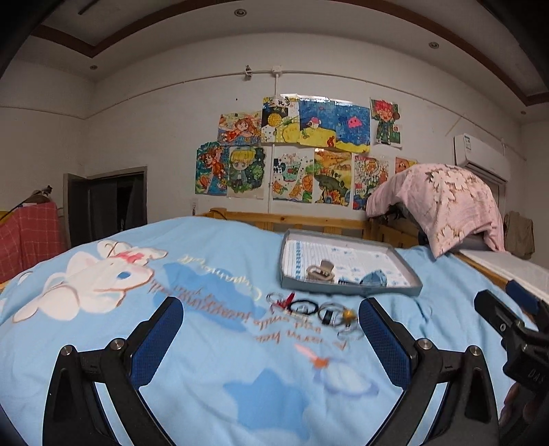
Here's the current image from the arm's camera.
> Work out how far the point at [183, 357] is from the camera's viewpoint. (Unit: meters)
I'd say 0.194 meters.
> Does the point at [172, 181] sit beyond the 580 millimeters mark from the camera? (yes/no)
yes
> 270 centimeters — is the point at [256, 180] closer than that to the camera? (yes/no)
yes
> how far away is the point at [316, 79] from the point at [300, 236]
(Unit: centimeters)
Close to 124.7 centimeters.
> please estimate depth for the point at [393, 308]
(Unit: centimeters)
About 34.5 centimeters from the camera.
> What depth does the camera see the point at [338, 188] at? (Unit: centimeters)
I'd estimate 130.3 centimeters.
